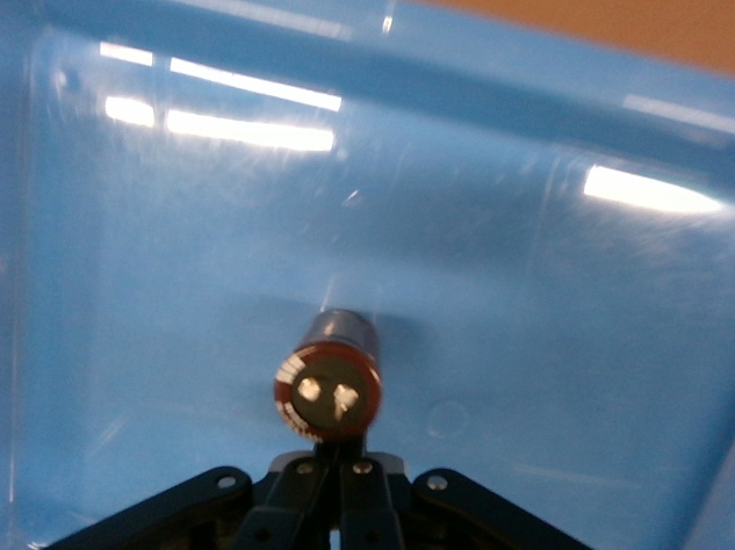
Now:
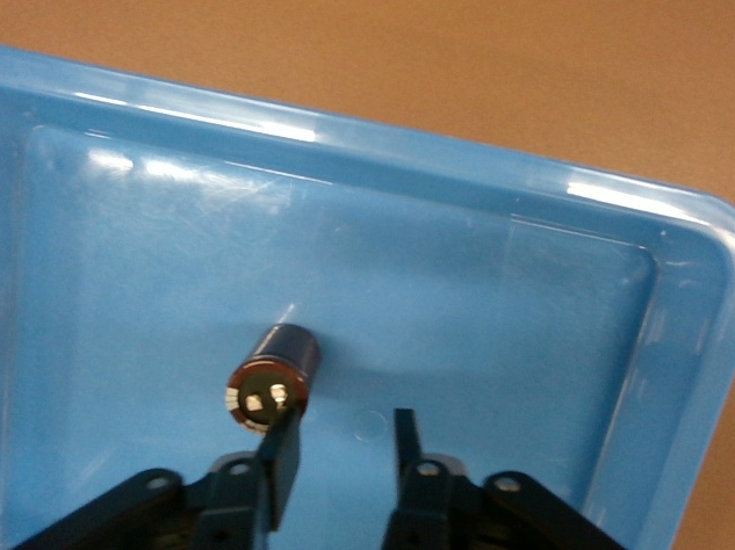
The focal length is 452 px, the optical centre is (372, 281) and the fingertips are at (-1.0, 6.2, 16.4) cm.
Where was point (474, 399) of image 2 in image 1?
[571, 393]
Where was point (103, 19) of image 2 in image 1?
out of view
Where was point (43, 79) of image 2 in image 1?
out of view
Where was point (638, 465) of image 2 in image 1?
out of view
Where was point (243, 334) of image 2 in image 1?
[296, 306]
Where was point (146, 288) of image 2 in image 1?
[182, 243]
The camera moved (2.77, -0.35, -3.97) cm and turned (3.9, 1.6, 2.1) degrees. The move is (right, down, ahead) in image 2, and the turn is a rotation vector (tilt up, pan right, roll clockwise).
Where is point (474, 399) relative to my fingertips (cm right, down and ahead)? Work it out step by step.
In image 1: (571, 393)
Lens distortion: small
With the camera's turn undone = (571, 393) rotated by (-3.9, -1.6, -2.1) degrees = (564, 417)
Parallax in x = 564 - 474 = 90 px
Pixels from centre = 564 - 372 = 192 px
Depth = (focal length * move right - pixels from centre * move ahead) / parallax = (452 * 2.77 - 192 * (-3.97)) / 90 = (1252.04 - (-762.24)) / 90 = 2014.28 / 90 = 22.4 cm
Right of the camera = (x - centre x) * depth / focal length = (474 - 372) * 22.4 / 452 = 5.1 cm
Down from the camera = (y - centre y) * depth / focal length = (399 - 281) * 22.4 / 452 = 5.8 cm
Offset = (right, down, depth) - fingertips = (5.1, 5.8, 22.4) - (-1.0, 6.2, 16.4) = (6.1, -0.4, 6.0) cm
Between the fingers? no
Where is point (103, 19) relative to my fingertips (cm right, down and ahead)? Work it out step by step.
In image 1: out of view, so can't triangulate
Depth ≈ 18.3 cm
Right of the camera ≈ -11.0 cm
Down from the camera ≈ -10.8 cm
Offset = (right, down, depth) - fingertips = (-11.0, -10.8, 18.3) - (-1.0, 6.2, 16.4) = (-10.0, -17.0, 1.9) cm
Between the fingers? no
